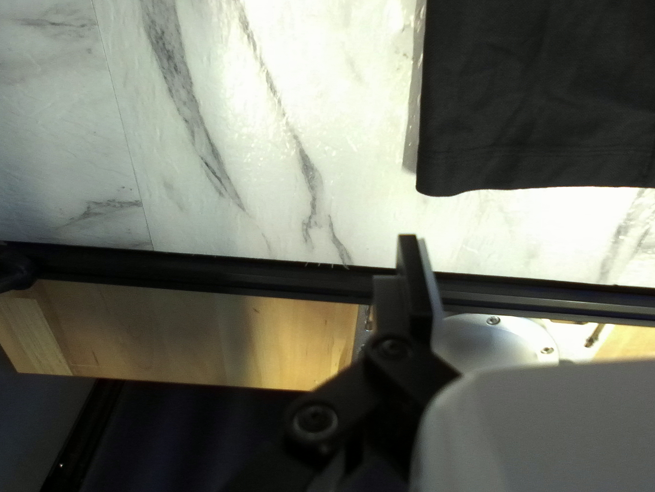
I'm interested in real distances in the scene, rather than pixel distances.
Point (455,423) to point (225,80), how far? It comes to 21.9 centimetres.
From this vantage point, how far off is point (4,201)? It's 30.9 centimetres away.
depth check: point (225,80) beyond point (455,423)? Reply YES or NO. YES
